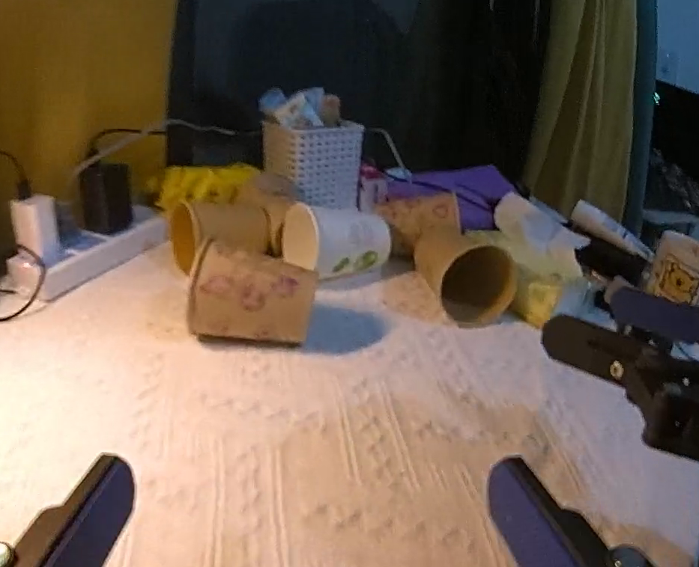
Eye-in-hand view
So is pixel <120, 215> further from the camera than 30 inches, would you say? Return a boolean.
False
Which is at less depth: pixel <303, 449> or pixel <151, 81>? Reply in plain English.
Pixel <303, 449>, it seems.
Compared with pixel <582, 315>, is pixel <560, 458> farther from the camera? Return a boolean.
False
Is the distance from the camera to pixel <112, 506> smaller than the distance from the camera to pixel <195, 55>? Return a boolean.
True
